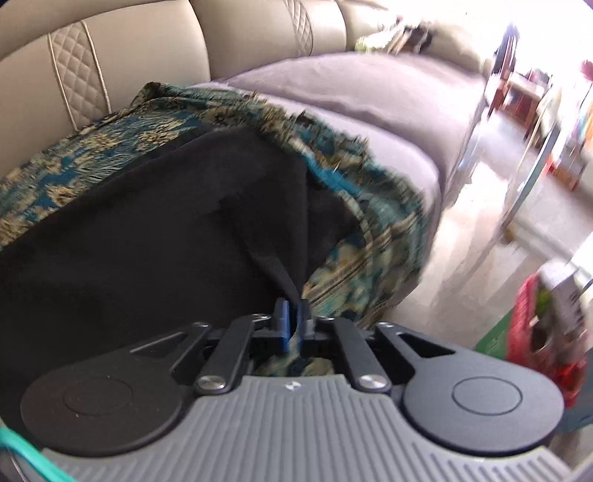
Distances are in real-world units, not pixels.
Pixel column 436, row 316 and pixel column 99, row 39 sit about 48.2 in from each other.
Along the camera's viewing axis, pixel column 429, row 296 is 36.2 in out.
The camera depth at pixel column 234, row 125 is 12.2 in.
The distance between the lens and pixel column 321, row 177 is 9.4 in.
distance from pixel column 429, row 296 to pixel column 321, row 177 is roughly 34.6 in
